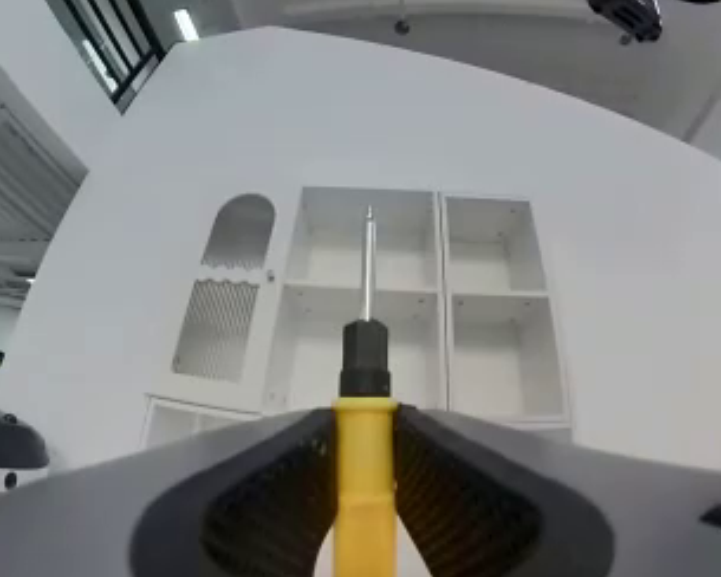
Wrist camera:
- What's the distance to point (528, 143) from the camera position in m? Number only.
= 1.39
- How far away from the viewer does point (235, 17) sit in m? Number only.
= 3.08
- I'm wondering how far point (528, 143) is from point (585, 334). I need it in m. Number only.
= 0.86
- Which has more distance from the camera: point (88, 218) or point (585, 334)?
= point (88, 218)
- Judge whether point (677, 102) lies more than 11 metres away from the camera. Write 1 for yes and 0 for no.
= 0
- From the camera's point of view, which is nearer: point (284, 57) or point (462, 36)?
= point (284, 57)
